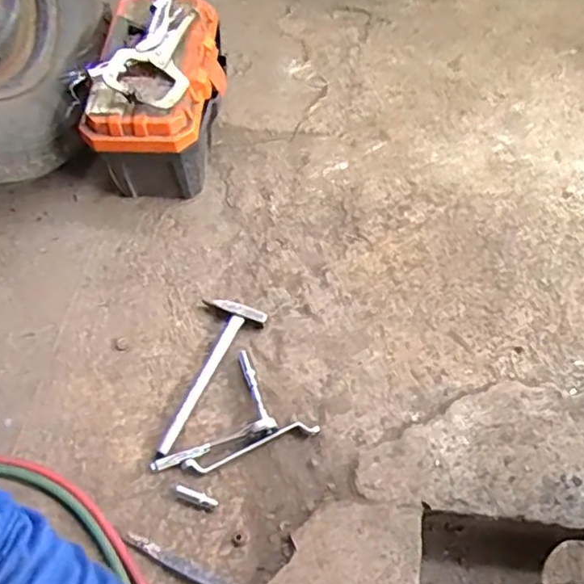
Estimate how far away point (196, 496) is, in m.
0.895
